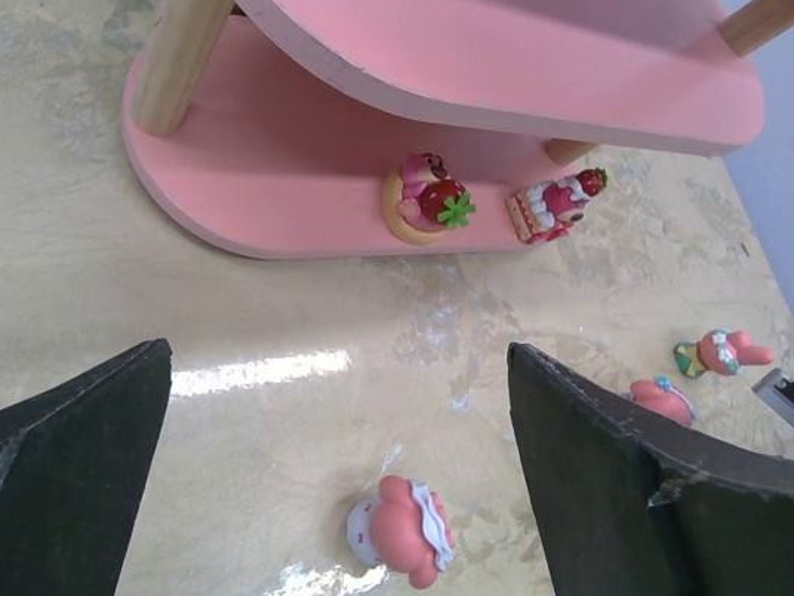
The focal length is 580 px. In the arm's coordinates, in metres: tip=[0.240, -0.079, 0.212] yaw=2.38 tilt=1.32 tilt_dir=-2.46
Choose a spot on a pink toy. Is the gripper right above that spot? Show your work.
Pink toy: at (399, 530)
Where the gripper would land: (170, 445)
Error right in the image ≈ 0.114 m
Error up in the image ≈ -0.041 m
Image right, in the arm's axes = (cos(yaw), sin(yaw)) = (cos(2.38), sin(2.38)) = (-0.724, 0.690)
Image up, in the arm's axes = (-sin(yaw), cos(yaw)) = (-0.690, -0.724)
Move = error right × image right + error up × image up = 0.114 × (-0.724, 0.690) + (-0.041) × (-0.690, -0.724) = (-0.054, 0.108) m
Target = tip + move = (0.240, -0.079) + (-0.054, 0.108) = (0.186, 0.029) m
Length of the move = √((-0.054)² + 0.108²) = 0.121 m
Lined up (within 0.02 m)? 0.121 ≥ 0.02, so no
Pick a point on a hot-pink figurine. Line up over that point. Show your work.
Hot-pink figurine: at (656, 393)
Where the gripper would land: (170, 445)
Error right in the image ≈ 0.356 m
Error up in the image ≈ 0.057 m
Image right, in the arm's axes = (cos(yaw), sin(yaw)) = (cos(2.38), sin(2.38)) = (-0.724, 0.690)
Image up, in the arm's axes = (-sin(yaw), cos(yaw)) = (-0.690, -0.724)
Move = error right × image right + error up × image up = 0.356 × (-0.724, 0.690) + 0.057 × (-0.690, -0.724) = (-0.297, 0.204) m
Target = tip + move = (0.240, -0.079) + (-0.297, 0.204) = (-0.057, 0.125) m
Length of the move = √((-0.297)² + 0.204²) = 0.360 m
Lined up already (within 0.02 m)? 0.360 ≥ 0.02, so no
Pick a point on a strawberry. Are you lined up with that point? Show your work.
Strawberry: at (593, 178)
Where the gripper would land: (170, 445)
Error right in the image ≈ 0.255 m
Error up in the image ≈ 0.193 m
Image right, in the arm's axes = (cos(yaw), sin(yaw)) = (cos(2.38), sin(2.38)) = (-0.724, 0.690)
Image up, in the arm's axes = (-sin(yaw), cos(yaw)) = (-0.690, -0.724)
Move = error right × image right + error up × image up = 0.255 × (-0.724, 0.690) + 0.193 × (-0.690, -0.724) = (-0.318, 0.036) m
Target = tip + move = (0.240, -0.079) + (-0.318, 0.036) = (-0.078, -0.043) m
Length of the move = √((-0.318)² + 0.036²) = 0.320 m
Lined up (within 0.02 m)? 0.320 ≥ 0.02, so no
